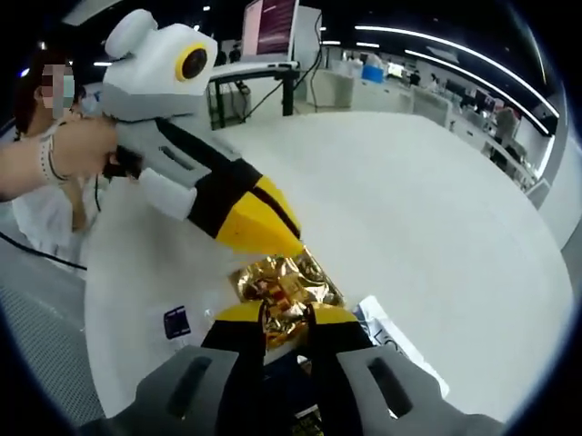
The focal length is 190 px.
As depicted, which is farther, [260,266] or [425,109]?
[425,109]

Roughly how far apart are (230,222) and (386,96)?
2.60 meters

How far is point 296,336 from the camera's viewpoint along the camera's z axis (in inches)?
4.31

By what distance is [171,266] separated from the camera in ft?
0.46

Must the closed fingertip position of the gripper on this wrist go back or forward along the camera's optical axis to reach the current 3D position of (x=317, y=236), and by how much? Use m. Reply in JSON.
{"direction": "forward", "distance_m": 0.041}

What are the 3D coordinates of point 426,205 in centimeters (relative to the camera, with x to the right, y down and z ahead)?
(18.1, -1.8, 20.5)

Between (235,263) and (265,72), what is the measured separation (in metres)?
0.38

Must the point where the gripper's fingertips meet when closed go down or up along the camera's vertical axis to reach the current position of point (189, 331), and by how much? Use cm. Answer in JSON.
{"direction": "down", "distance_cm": 2.4}

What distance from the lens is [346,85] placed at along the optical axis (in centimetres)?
260.4

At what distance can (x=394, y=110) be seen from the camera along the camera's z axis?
5.883ft

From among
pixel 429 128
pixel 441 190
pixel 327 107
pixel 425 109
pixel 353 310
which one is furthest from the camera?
pixel 327 107

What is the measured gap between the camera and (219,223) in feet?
0.29

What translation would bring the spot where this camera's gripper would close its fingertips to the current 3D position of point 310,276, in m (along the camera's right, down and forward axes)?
(0.006, -0.012, 0.014)

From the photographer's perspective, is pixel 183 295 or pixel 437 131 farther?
pixel 437 131

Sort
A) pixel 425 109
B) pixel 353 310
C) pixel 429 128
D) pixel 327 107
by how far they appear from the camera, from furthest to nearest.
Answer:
pixel 327 107 → pixel 425 109 → pixel 429 128 → pixel 353 310

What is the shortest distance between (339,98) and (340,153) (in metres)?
3.43

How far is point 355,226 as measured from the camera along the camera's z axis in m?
0.18

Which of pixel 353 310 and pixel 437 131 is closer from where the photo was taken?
pixel 353 310

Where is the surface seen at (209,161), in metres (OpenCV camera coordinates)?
(-0.054, -0.040, 0.121)

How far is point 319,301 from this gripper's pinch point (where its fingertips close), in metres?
0.01

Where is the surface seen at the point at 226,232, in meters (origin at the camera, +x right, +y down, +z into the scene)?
(-0.030, 0.006, 0.090)

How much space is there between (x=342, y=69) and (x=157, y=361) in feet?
11.54

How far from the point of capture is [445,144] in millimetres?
405

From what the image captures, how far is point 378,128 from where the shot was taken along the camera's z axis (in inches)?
15.75

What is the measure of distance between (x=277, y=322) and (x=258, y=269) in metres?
0.04

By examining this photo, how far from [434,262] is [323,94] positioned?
3624 mm

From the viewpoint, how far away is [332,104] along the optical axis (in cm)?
300.8
